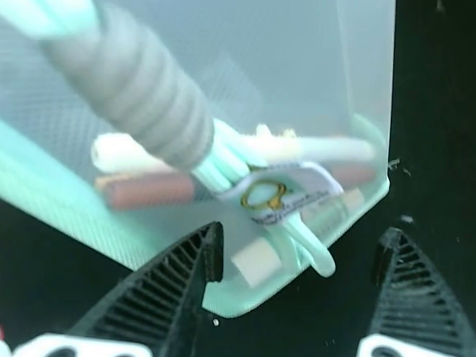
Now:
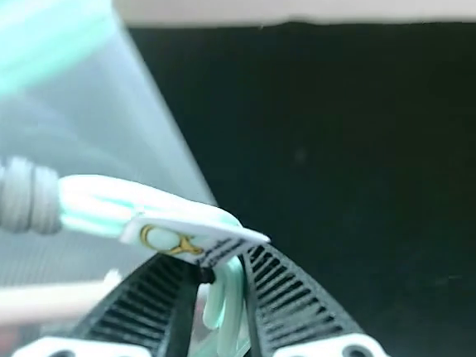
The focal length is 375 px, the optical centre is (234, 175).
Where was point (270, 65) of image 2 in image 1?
out of view
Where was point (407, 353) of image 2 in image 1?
out of view
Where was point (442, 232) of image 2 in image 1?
out of view
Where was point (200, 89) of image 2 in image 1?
out of view
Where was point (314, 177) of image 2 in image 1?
[453, 39]
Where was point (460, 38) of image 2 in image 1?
out of view
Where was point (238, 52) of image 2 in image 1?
out of view
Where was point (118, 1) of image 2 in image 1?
out of view
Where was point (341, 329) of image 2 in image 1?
on the gripper
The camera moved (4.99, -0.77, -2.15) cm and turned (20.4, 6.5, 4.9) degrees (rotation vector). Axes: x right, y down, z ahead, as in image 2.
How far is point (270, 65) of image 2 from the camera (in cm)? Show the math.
In image 1: out of view, so can't triangulate
Depth by eye ≈ 46.0 cm
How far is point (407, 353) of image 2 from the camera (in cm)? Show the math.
In image 1: out of view, so can't triangulate
Depth by eye ≈ 21.4 cm
